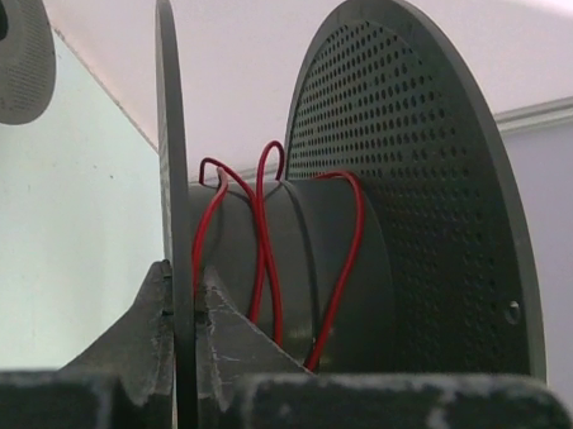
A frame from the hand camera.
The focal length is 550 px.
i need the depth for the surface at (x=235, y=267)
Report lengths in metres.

0.157 metres.

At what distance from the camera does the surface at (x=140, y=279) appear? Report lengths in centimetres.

76.2 centimetres.

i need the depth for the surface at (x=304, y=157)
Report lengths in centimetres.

22.8 centimetres.

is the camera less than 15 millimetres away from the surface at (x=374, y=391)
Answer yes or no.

No.

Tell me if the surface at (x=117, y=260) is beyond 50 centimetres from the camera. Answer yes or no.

Yes.

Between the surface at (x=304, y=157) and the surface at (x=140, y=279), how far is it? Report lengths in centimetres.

58.9 centimetres.

